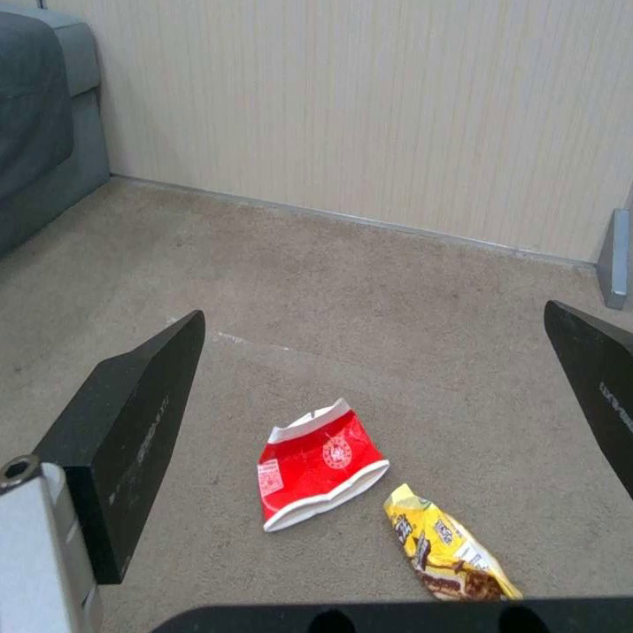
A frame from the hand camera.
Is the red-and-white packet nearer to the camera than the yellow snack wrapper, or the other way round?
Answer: The yellow snack wrapper.
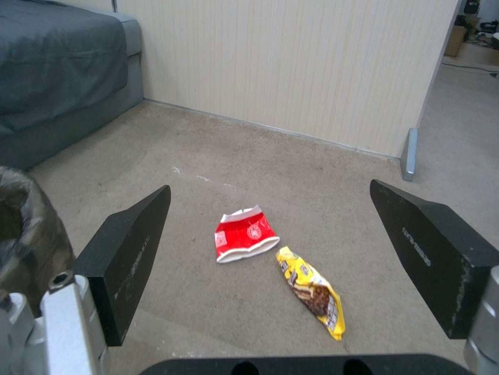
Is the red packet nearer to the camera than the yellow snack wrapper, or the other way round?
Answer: The yellow snack wrapper.
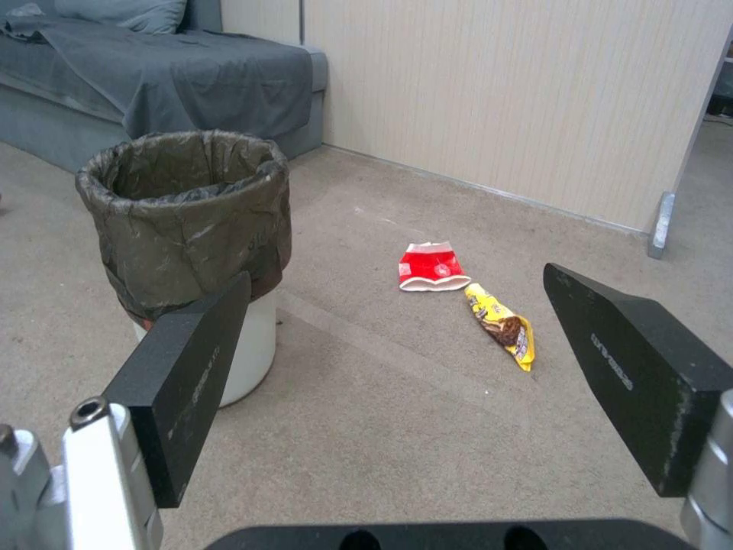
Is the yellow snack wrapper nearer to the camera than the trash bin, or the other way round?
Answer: The trash bin.
